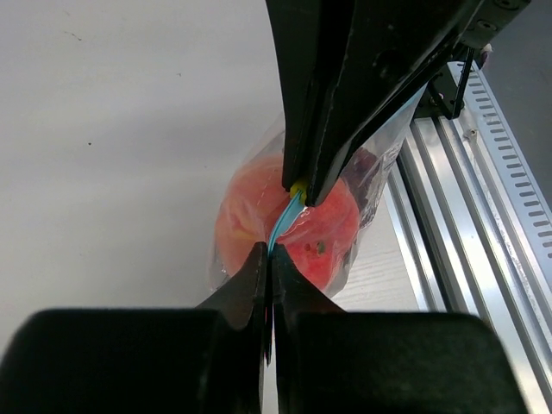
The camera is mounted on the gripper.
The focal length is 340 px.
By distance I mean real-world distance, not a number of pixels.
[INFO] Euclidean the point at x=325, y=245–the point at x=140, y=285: 19 cm
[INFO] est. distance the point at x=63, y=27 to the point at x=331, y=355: 48 cm
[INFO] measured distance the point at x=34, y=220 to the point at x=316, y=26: 32 cm
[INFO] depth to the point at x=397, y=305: 30 cm
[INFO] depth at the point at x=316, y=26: 8 cm
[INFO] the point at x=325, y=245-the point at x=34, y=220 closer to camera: The point at x=325, y=245
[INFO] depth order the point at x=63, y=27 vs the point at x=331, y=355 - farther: The point at x=63, y=27
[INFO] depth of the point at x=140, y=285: 28 cm
